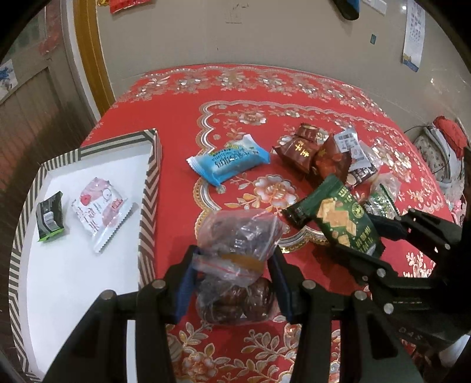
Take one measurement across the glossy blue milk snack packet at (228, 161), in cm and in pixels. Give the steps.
Real size ≈ 7.7 cm
Endpoints: (198, 174), (262, 148)
Size in pixels = √((262 - 198)² + (174 - 148)²) = 69 px
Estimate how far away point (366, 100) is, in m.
0.424
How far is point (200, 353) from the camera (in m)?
0.105
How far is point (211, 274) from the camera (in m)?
0.095
